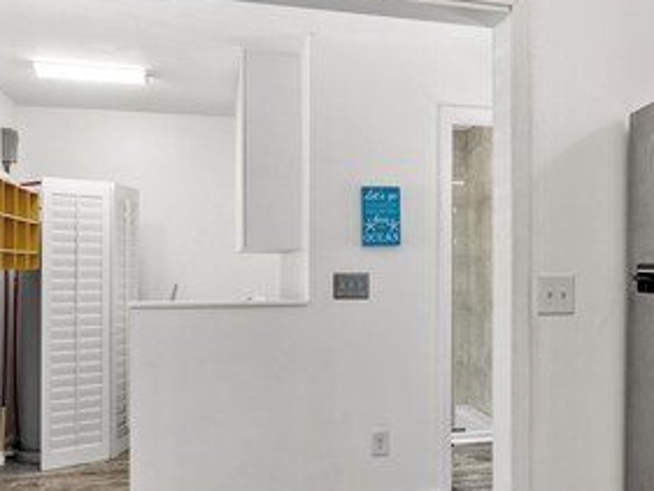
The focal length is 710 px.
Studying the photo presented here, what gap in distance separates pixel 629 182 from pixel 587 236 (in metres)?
0.22

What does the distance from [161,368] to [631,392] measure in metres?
2.28

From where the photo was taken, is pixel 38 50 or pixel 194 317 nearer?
pixel 194 317

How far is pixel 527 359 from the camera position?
7.01 ft

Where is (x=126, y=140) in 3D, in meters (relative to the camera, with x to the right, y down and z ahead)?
(-1.52, -0.79, 5.91)

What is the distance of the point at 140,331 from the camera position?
141 inches

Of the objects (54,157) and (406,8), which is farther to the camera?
(54,157)

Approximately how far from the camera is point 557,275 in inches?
85.4

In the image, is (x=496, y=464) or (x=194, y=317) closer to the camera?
(x=496, y=464)

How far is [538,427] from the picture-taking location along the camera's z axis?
2127 millimetres

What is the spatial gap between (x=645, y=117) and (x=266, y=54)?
2.51 m

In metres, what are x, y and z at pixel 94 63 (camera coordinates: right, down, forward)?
(-1.37, -1.07, 4.67)

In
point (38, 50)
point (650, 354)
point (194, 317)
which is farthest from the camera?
point (38, 50)

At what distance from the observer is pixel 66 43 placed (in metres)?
4.27

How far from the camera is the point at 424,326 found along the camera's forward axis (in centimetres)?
380

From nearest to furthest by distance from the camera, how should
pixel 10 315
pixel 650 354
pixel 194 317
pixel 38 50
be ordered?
1. pixel 650 354
2. pixel 194 317
3. pixel 38 50
4. pixel 10 315

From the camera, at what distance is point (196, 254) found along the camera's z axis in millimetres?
5964

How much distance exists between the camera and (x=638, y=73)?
7.48 ft

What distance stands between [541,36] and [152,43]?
2580 millimetres

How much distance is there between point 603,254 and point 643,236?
5.9 inches

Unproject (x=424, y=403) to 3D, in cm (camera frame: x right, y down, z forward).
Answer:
(54, 87, 377)

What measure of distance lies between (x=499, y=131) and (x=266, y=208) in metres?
1.91

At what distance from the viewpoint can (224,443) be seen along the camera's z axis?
11.8 feet
